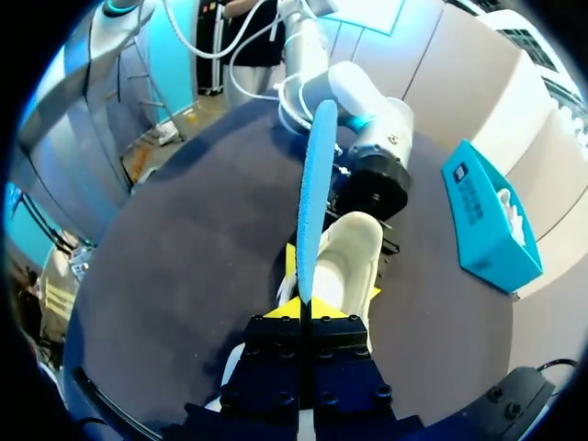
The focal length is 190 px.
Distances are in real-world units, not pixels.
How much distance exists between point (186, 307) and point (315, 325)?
0.631 feet

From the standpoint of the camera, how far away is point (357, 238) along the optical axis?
0.551ft

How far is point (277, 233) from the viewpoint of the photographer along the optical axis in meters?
0.269

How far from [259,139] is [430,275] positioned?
43.1 centimetres

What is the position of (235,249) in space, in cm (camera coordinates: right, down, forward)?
(-9.4, 3.1, 24.4)

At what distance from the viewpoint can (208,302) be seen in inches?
7.84

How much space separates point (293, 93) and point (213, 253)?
0.297m

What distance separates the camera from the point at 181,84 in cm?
145.4

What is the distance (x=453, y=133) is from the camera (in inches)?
43.66

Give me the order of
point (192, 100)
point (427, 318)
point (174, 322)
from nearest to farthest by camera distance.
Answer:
point (174, 322), point (427, 318), point (192, 100)

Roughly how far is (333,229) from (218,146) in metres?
0.315

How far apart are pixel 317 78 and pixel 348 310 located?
0.322 m

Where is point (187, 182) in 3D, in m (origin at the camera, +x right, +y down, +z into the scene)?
(-0.205, -0.076, 0.283)

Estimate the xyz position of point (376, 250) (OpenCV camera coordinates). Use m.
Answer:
(0.061, 0.021, 0.161)

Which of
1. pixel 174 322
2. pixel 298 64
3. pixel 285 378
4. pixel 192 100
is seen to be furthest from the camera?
pixel 192 100

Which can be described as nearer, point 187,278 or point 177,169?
point 187,278

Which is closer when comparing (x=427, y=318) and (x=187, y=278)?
(x=187, y=278)

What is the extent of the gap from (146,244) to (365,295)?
29.5 centimetres

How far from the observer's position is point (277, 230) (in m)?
0.272

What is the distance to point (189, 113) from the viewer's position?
5.681 feet

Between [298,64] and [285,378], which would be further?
[298,64]

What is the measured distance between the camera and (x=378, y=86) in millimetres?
1331

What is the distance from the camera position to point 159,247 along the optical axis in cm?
21.6
